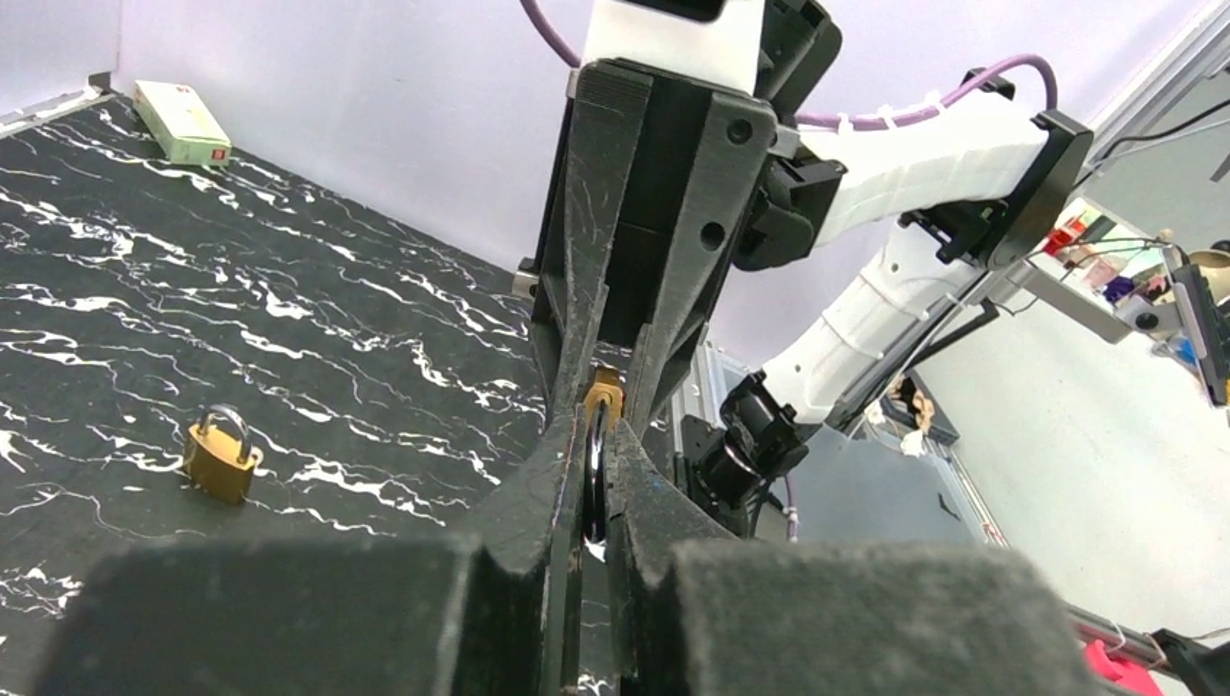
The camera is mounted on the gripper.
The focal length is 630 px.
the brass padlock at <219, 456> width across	4.6 cm
